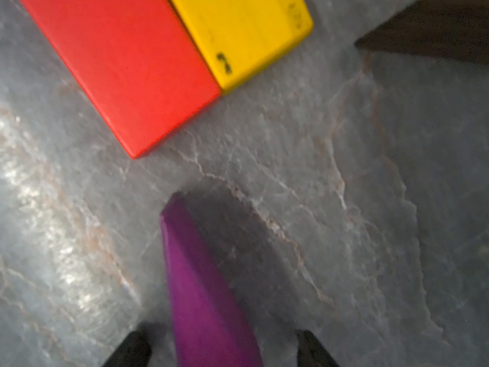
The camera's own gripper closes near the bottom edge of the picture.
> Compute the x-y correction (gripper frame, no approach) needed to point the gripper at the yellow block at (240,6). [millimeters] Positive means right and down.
[6, -98]
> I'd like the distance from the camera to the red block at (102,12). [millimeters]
65
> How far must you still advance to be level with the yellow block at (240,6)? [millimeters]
19
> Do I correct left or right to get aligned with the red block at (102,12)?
left
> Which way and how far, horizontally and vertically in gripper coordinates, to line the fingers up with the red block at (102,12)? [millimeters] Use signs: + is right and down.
[-29, -97]
